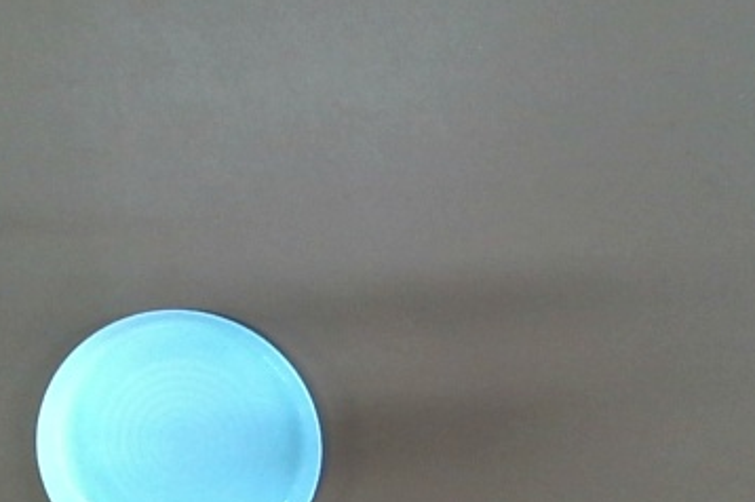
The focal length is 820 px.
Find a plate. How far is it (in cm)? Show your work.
Pixel: (180, 443)
Opposite edges: (36, 446), (321, 446)
Span in pixels = 321 - 36 = 285 px
Actual span ≈ 18.8 cm
Distance from the camera = focal length × actual span / span in pixels = 820 × 18.8 / 285 = 54.1 cm
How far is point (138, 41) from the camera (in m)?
0.50
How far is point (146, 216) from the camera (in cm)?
52.2
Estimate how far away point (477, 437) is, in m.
0.55
